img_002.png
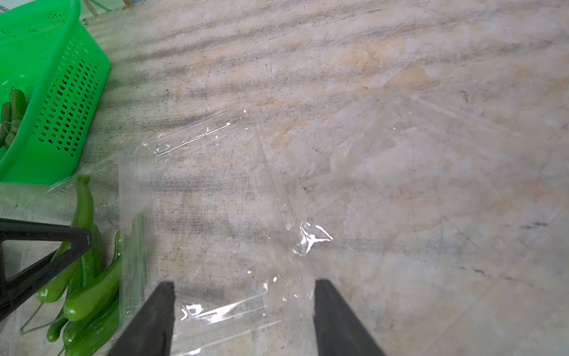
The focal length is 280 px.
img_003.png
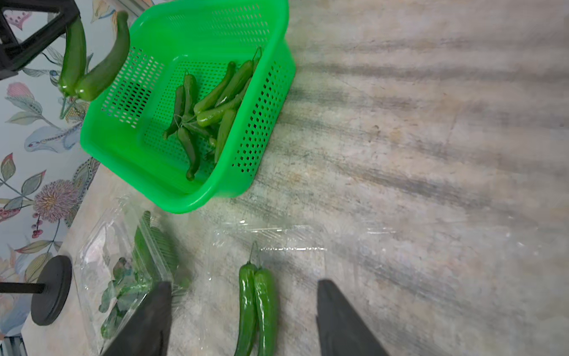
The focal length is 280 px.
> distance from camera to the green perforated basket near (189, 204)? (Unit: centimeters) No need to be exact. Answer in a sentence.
The distance from the camera to the green perforated basket near (189, 204) is 27 cm.
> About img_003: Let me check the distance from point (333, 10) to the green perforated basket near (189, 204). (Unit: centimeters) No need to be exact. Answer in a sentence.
Point (333, 10) and the green perforated basket near (189, 204) are 30 cm apart.
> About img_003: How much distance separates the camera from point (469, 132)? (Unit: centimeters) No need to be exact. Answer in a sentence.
From where the picture was taken, point (469, 132) is about 27 cm away.
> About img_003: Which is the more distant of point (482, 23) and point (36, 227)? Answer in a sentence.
Checking point (482, 23) against point (36, 227), the farther from the camera turns out to be point (36, 227).
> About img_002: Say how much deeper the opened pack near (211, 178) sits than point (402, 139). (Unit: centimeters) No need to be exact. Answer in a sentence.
The offset in depth of the opened pack near (211, 178) relative to point (402, 139) is 4 cm.
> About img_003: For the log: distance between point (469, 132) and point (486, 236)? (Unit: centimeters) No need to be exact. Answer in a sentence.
The segment joining point (469, 132) and point (486, 236) has a length of 8 cm.
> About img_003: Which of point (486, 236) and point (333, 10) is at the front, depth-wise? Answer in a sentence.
Out of point (486, 236) and point (333, 10), closest to the camera is point (486, 236).
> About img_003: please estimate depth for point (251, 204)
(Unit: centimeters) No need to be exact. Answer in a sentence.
From the look of it, point (251, 204) is 35 cm from the camera.
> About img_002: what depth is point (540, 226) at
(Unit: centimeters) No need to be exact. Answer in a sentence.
The camera sees point (540, 226) at a depth of 22 cm.
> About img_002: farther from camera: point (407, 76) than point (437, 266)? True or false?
true
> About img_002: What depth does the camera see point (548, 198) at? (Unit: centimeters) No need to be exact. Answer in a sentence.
From the look of it, point (548, 198) is 22 cm from the camera.
